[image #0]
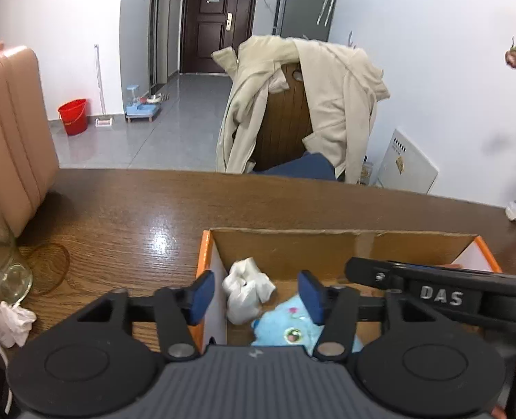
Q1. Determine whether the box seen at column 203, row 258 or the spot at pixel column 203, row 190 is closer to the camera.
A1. the box seen at column 203, row 258

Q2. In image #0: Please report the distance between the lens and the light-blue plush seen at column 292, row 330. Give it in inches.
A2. 7 inches

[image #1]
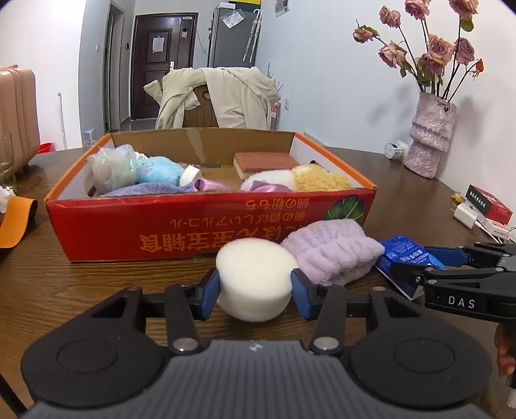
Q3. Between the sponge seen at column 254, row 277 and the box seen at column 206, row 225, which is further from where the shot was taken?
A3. the box

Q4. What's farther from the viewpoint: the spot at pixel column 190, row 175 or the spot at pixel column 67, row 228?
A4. the spot at pixel column 190, row 175

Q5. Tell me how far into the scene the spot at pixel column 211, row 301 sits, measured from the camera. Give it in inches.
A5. 4 inches

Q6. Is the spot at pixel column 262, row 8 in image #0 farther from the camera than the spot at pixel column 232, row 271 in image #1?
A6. yes

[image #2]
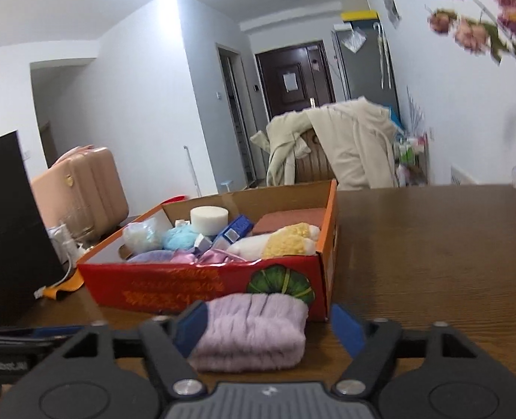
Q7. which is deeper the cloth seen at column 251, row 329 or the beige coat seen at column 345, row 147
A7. the beige coat

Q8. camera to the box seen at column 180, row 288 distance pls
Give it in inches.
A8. 10 inches

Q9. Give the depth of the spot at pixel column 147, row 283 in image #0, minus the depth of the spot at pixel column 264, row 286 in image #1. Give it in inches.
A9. 4 inches

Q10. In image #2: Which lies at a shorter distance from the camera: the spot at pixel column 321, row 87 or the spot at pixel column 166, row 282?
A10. the spot at pixel column 166, row 282

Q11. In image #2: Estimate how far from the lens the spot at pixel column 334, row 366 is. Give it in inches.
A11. 7 inches

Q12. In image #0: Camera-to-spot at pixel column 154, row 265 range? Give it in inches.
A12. 10 inches

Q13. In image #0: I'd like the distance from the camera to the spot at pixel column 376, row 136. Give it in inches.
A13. 55 inches

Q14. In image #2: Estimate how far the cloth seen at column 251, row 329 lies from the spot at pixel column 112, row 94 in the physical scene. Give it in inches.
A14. 142 inches

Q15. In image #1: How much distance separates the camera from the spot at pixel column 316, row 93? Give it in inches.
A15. 51 inches

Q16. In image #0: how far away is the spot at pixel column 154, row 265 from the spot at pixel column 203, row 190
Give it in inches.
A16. 5 inches

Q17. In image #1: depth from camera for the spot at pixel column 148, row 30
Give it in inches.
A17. 119 inches

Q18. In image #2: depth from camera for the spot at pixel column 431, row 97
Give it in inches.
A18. 51 inches

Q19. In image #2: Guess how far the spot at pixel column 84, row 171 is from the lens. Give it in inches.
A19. 23 inches

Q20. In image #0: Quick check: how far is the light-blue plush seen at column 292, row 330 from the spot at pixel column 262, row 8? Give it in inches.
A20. 174 inches

